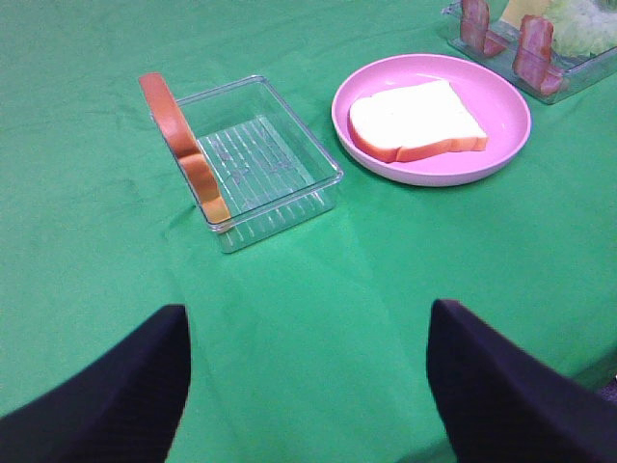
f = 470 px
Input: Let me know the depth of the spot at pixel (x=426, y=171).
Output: roughly 495 millimetres
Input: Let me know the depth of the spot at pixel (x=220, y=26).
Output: roughly 723 millimetres
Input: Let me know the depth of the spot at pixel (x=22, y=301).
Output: roughly 418 millimetres
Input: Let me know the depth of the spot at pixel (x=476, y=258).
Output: roughly 428 millimetres
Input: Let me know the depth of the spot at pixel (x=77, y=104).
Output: roughly 606 millimetres
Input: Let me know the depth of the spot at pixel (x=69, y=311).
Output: roughly 410 millimetres
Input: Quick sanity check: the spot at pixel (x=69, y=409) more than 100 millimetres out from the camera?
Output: nope
